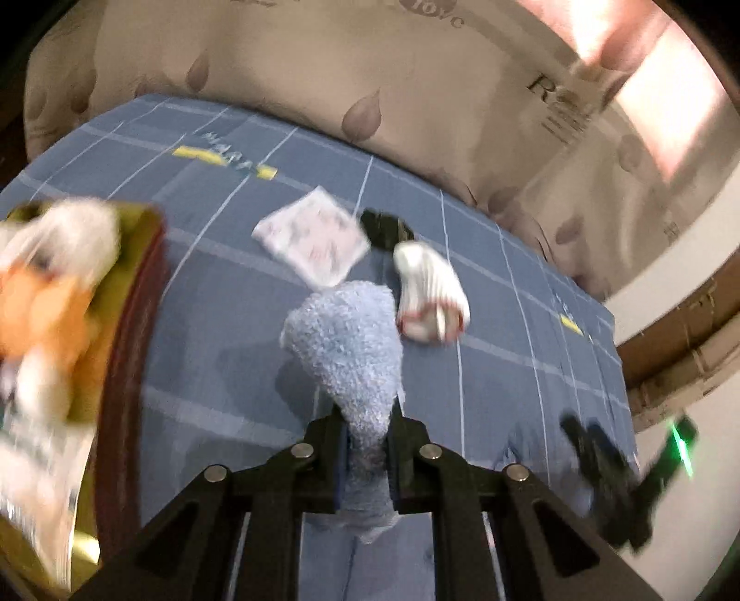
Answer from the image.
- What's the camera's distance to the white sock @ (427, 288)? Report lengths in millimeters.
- 219 mm.
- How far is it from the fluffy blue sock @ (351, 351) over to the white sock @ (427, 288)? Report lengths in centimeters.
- It comes to 13.9 cm.
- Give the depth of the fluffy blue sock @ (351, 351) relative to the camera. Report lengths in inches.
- Close to 3.8 in.
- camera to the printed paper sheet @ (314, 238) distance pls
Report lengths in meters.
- Approximately 0.231 m.
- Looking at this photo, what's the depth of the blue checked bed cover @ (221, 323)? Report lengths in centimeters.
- The blue checked bed cover @ (221, 323) sits about 17.3 cm away.
